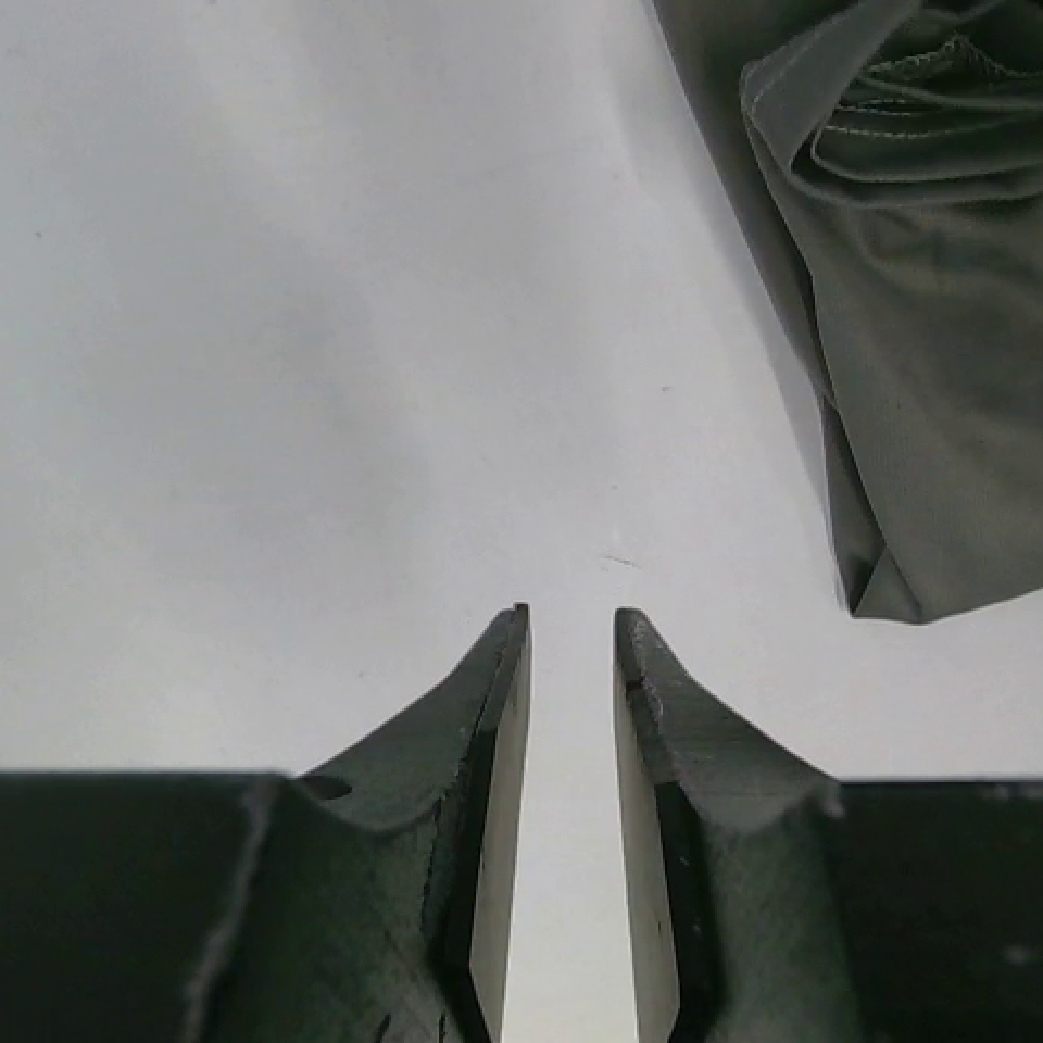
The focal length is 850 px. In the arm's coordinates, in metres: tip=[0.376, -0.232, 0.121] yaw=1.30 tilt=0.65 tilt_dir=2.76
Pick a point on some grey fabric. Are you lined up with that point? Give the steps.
Grey fabric: pixel (1041, 374)
Spot straight below the gripper: (544, 499)
Offset right in the image ~ 0.142 m
Offset up in the image ~ 0.036 m
Image right, in the arm's axes = (cos(yaw), sin(yaw)) = (cos(1.30), sin(1.30)) = (0.267, 0.964)
Image up, in the arm's axes = (-sin(yaw), cos(yaw)) = (-0.964, 0.267)
Move = offset right * image right + offset up * image up = 0.142 * (0.267, 0.964) + 0.036 * (-0.964, 0.267) = (0.003, 0.146) m
New position = tip + move = (0.376, -0.232) + (0.003, 0.146) = (0.379, -0.086) m
Length of the move = sqrt(0.003**2 + 0.146**2) = 0.146 m
Lined up (within 0.02 m)? 0.146 >= 0.02, so no
